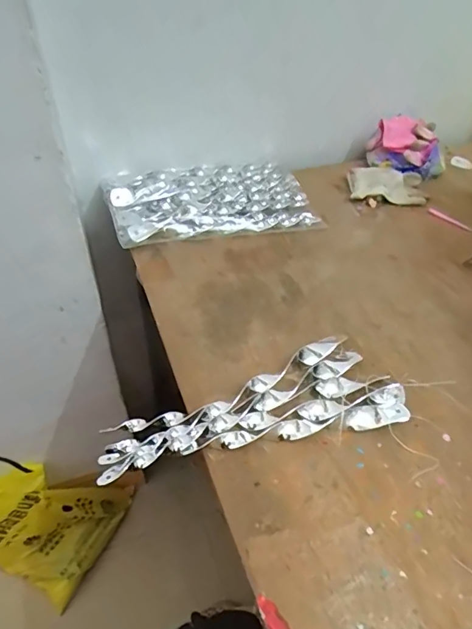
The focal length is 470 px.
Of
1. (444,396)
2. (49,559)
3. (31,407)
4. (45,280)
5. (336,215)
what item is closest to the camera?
(444,396)

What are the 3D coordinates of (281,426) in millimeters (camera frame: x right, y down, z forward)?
(43, 105, 439)

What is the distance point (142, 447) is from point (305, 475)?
5.87 inches

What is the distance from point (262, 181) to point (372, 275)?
24.9 cm

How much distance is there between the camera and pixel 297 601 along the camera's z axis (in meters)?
0.35

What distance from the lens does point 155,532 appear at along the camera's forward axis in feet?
3.64

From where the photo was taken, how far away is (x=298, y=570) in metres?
0.36

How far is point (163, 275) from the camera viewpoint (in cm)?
63.2

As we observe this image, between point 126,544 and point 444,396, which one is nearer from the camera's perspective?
point 444,396

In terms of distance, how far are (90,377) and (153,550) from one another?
50.4cm

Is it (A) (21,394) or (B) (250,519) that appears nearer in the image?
(B) (250,519)

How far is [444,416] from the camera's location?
474 mm

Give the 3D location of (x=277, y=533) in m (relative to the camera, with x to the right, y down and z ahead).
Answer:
(0.034, 0.180, 0.385)

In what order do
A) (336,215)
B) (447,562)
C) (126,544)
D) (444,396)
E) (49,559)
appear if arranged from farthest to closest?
1. (126,544)
2. (49,559)
3. (336,215)
4. (444,396)
5. (447,562)

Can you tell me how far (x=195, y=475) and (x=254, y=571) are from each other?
32.71 inches

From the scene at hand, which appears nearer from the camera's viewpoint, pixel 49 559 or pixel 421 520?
pixel 421 520

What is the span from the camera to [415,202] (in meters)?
0.78

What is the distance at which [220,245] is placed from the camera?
669 millimetres

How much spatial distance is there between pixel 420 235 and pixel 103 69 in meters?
0.63

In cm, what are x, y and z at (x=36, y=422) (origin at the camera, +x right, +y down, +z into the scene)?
(-37.1, 20.1, 87.2)

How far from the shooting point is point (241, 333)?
1.787 feet

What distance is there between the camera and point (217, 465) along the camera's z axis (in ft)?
1.40

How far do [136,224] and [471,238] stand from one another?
49.5 cm
